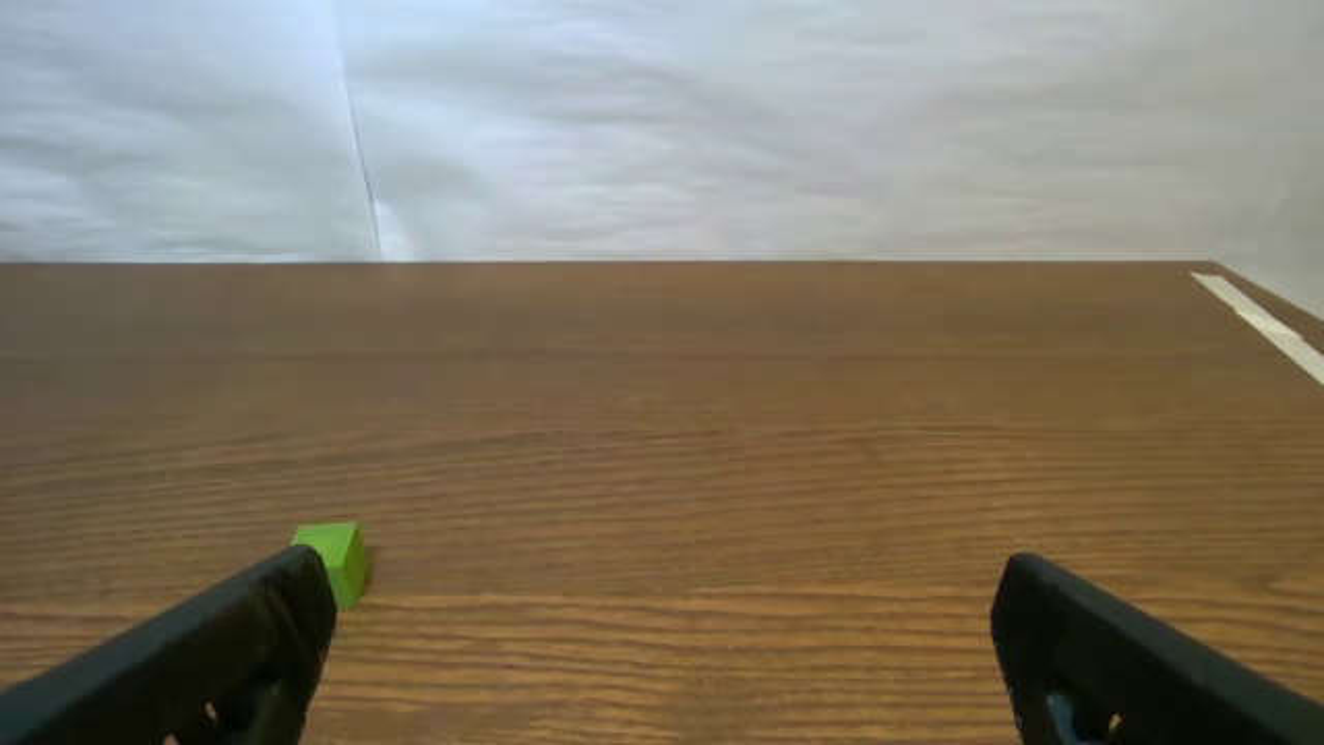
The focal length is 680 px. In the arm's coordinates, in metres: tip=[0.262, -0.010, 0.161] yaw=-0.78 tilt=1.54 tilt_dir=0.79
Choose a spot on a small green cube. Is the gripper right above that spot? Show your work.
Small green cube: pixel (338, 539)
Where the gripper would land: below the image
Error right in the image ≈ -0.146 m
Error up in the image ≈ 0.150 m
Image right, in the arm's axes = (cos(yaw), sin(yaw)) = (cos(-0.78), sin(-0.78)) = (0.711, -0.703)
Image up, in the arm's axes = (-sin(yaw), cos(yaw)) = (0.703, 0.711)
Move = error right × image right + error up × image up = -0.146 × (0.711, -0.703) + 0.150 × (0.703, 0.711) = (0.002, 0.209) m
Goal = tip + move = (0.262, -0.010) + (0.002, 0.209) = (0.264, 0.199) m
Distance to move = √(0.002² + 0.209²) = 0.209 m
Lined up (within 0.02 m)? 0.209 ≥ 0.02, so no
